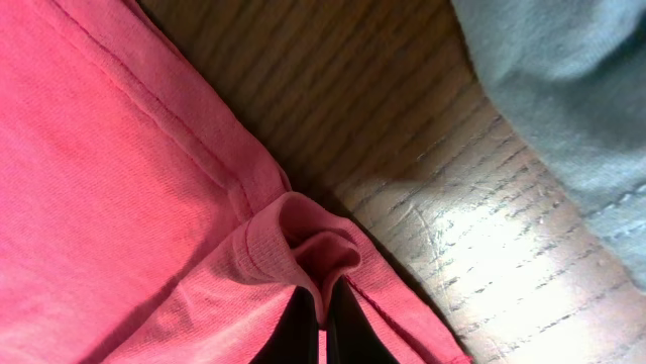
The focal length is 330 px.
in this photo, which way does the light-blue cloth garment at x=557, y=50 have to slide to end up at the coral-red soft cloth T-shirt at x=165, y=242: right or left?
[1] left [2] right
1
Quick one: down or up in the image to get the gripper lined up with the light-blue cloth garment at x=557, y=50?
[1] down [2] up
2
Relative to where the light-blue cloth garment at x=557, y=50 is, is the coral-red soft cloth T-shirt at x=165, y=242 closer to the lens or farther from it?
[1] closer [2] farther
2
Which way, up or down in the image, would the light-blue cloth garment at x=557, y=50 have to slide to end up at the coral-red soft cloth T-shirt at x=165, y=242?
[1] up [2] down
2
